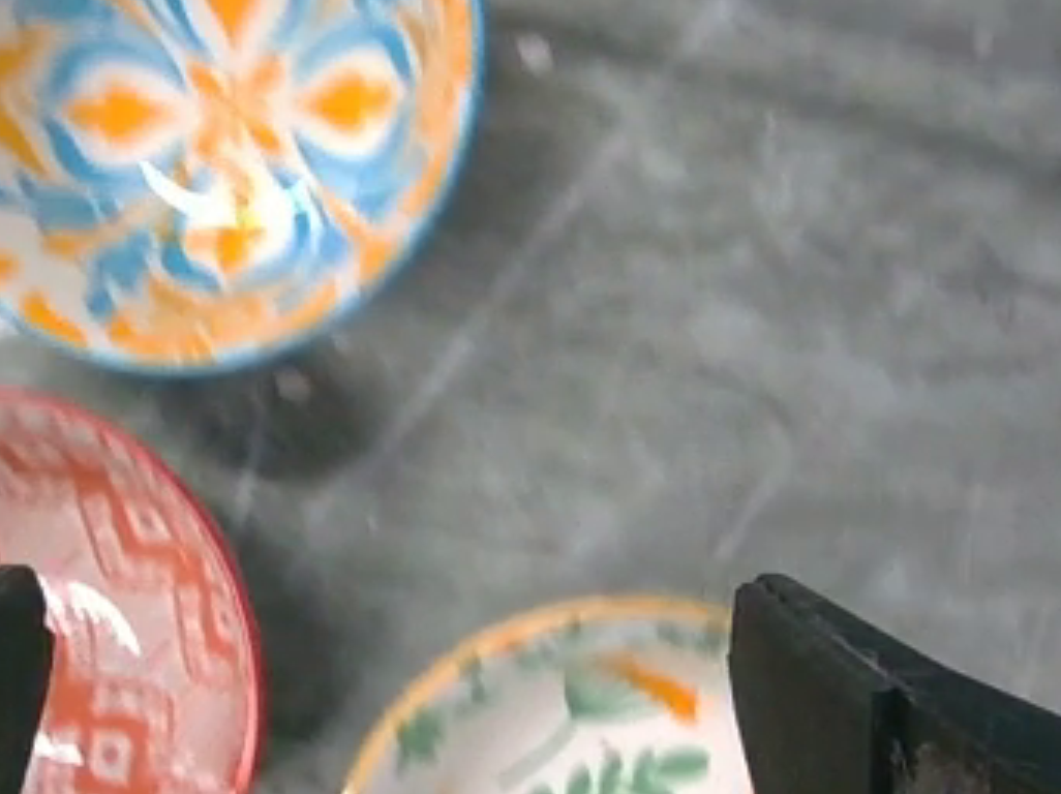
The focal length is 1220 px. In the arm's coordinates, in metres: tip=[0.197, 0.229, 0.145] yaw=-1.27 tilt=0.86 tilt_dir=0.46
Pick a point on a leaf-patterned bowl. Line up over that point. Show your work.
Leaf-patterned bowl: at (184, 32)
Where the gripper would land: (525, 502)
Error right in the image: about -0.078 m
Error up in the image: about 0.107 m
Image right, in the arm's axes = (cos(yaw), sin(yaw)) = (cos(-1.27), sin(-1.27)) = (0.296, -0.955)
Image up, in the arm's axes = (-sin(yaw), cos(yaw)) = (0.955, 0.296)
Move = error right * image right + error up * image up = -0.078 * (0.296, -0.955) + 0.107 * (0.955, 0.296) = (0.079, 0.106) m
Target = tip + move = (0.197, 0.229) + (0.079, 0.106) = (0.276, 0.335) m
Distance to move = sqrt(0.079^2 + 0.106^2) = 0.132 m
Lined up already (within 0.02 m)? 0.132 >= 0.02, so no
